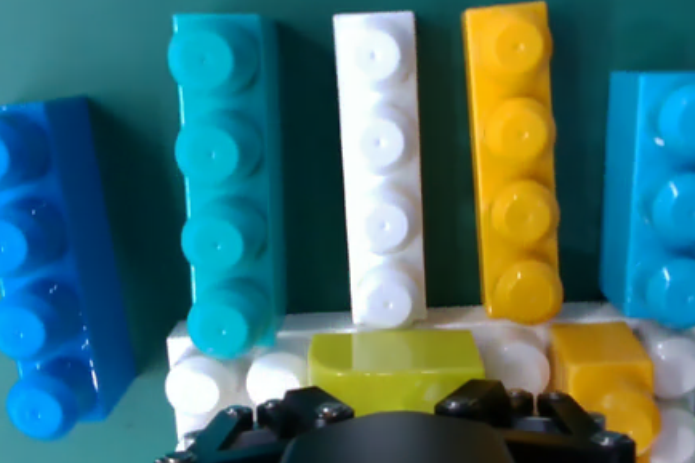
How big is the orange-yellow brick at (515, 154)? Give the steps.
Real size: about 12.1 cm
Edge pixels: (505, 6), (527, 322)
Size in pixels = sqrt((527 - 505)^2 + (322 - 6)^2) = 317 px
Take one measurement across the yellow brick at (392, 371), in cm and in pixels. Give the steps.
Real size: about 5.1 cm
Edge pixels: (309, 375), (482, 367)
Size in pixels = sqrt((482 - 309)^2 + (375 - 367)^2) = 173 px
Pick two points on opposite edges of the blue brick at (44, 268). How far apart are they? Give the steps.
Real size: about 12.0 cm
Edge pixels: (14, 105), (73, 427)
Size in pixels = sqrt((73 - 14)^2 + (427 - 105)^2) = 327 px
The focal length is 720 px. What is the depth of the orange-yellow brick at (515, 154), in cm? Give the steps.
Distance from the camera = focal length * real size / size in pixels = 720 * 12.1 / 317 = 27.5 cm
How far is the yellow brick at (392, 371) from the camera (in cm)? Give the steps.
Distance from the camera = focal length * real size / size in pixels = 720 * 5.1 / 173 = 21.2 cm
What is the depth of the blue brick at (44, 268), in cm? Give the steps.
Distance from the camera = focal length * real size / size in pixels = 720 * 12.0 / 327 = 26.4 cm
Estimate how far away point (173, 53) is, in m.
0.248
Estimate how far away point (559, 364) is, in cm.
27.8
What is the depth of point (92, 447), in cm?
33.7
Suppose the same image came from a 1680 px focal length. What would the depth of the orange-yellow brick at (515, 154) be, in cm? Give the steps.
Distance from the camera = focal length * real size / size in pixels = 1680 * 12.1 / 317 = 64.1 cm
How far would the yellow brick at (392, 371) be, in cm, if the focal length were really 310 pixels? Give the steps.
Distance from the camera = focal length * real size / size in pixels = 310 * 5.1 / 173 = 9.1 cm
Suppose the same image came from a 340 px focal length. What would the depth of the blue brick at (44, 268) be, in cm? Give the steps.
Distance from the camera = focal length * real size / size in pixels = 340 * 12.0 / 327 = 12.5 cm
